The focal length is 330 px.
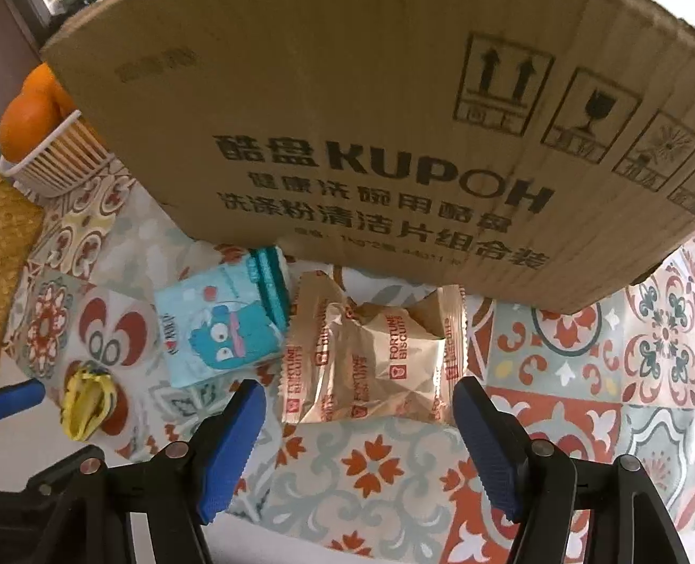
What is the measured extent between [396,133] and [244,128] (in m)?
0.044

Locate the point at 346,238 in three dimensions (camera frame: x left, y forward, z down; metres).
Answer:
(0.001, 0.138, -0.018)

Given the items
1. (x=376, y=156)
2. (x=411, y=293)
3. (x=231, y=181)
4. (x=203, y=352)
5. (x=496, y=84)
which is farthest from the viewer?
(x=411, y=293)

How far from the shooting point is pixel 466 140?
2.76 inches

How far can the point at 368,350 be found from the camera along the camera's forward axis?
0.418 feet

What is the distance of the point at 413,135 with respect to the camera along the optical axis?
2.93 inches

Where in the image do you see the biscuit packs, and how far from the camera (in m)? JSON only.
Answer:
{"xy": [369, 356], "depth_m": 0.127}

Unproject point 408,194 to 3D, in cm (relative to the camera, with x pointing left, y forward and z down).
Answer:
(-1.9, 9.8, -2.7)

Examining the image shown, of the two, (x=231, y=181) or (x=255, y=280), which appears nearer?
(x=231, y=181)

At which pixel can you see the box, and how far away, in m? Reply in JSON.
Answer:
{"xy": [380, 117], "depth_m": 0.072}

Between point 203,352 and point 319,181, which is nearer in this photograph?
point 319,181

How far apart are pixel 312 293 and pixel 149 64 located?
0.368ft

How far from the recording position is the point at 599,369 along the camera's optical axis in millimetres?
141

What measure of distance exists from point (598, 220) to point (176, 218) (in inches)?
7.50

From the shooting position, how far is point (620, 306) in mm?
152

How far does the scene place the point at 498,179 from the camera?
3.09 inches

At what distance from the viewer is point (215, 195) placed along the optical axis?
128 millimetres

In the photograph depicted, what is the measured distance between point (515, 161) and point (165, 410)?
199 mm

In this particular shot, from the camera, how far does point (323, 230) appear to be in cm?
13.6

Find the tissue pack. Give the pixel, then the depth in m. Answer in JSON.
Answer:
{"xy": [220, 330], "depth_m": 0.142}
